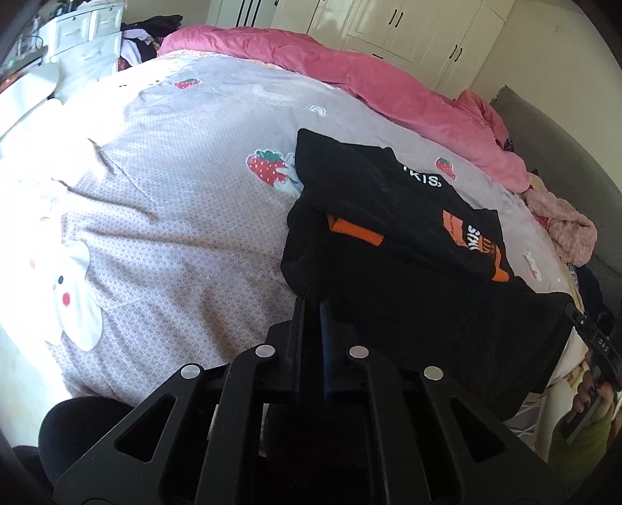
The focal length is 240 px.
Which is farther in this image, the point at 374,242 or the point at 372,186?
the point at 372,186

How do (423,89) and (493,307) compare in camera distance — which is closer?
(493,307)

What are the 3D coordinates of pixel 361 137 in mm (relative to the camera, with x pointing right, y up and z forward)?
(92, 201, 398)

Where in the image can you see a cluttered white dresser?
[85, 35]

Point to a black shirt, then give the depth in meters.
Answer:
(388, 194), 0.264 meters

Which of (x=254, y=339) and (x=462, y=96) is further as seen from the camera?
(x=462, y=96)

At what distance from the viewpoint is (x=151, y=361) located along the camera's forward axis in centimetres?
11.5

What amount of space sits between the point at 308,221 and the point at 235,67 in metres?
0.522

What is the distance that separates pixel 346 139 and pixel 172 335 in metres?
0.373

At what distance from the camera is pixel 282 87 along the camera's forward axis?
0.430 metres

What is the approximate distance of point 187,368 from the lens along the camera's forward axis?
2.63 inches

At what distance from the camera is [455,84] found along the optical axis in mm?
1977

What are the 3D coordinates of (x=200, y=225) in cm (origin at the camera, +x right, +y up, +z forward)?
(-9.1, 1.9, 18.2)

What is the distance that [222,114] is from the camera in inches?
11.90

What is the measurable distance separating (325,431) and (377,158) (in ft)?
1.141

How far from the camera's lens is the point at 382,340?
0.176 metres

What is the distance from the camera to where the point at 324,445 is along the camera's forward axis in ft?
0.369

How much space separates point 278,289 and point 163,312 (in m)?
0.086

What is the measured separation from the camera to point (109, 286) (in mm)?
127

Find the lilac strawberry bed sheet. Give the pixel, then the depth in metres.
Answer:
[175, 194], 0.194 metres
